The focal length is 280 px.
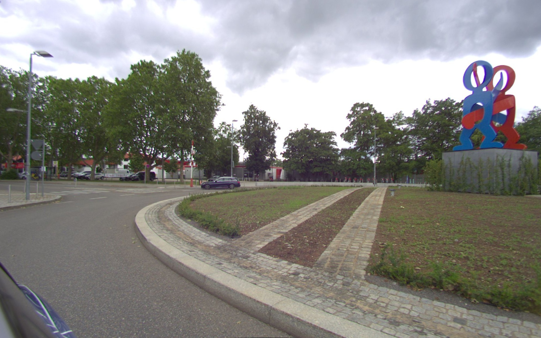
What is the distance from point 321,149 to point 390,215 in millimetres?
46940

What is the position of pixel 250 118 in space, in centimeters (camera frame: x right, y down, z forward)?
(-332, -1040, 6034)

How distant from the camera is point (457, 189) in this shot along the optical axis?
15546 mm

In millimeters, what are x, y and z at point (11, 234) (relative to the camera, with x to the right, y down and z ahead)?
(-7307, 1851, 8069)

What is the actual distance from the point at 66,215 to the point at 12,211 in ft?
11.7

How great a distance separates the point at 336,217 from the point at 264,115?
54262mm

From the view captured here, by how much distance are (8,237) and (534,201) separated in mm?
18678

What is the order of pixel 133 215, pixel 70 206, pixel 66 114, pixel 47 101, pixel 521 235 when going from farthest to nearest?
1. pixel 47 101
2. pixel 66 114
3. pixel 70 206
4. pixel 133 215
5. pixel 521 235

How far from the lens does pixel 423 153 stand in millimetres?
48430

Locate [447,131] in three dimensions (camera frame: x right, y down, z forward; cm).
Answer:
(3105, -609, 4832)

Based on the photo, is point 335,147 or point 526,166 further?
point 335,147

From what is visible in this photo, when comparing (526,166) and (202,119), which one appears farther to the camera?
(202,119)

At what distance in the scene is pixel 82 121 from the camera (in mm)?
51537

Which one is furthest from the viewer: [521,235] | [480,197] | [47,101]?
[47,101]

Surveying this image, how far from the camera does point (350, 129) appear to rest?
54.5 meters

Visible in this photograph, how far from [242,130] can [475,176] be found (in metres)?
49.7

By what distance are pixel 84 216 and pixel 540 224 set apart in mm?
14797

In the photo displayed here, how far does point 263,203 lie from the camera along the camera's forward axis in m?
12.6

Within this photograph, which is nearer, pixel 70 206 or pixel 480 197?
pixel 480 197

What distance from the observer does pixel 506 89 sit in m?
16.2

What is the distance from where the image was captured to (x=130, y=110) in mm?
42977

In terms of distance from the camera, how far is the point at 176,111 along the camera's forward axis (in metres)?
39.6

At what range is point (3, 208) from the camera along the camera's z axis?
13.6m
